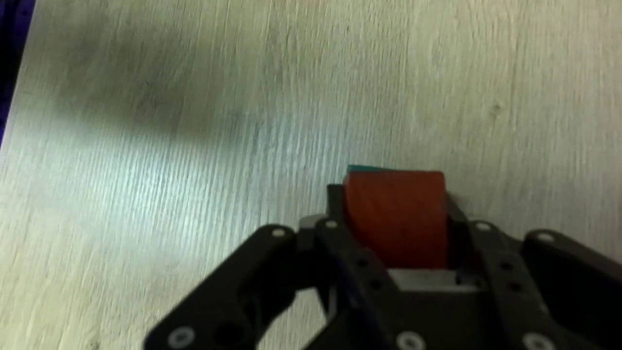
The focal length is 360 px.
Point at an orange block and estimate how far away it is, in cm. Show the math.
Location: (398, 219)
Edges: (348, 219), (446, 219)
Size in the image = 446 − 348 = 98 px
Actual size ≈ 3.9 cm
Distance from the camera = focal length × actual size / size in the image = 360 × 3.9 / 98 = 14.3 cm
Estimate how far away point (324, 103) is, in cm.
25.8
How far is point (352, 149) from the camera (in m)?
0.25
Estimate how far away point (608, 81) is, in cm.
23.1
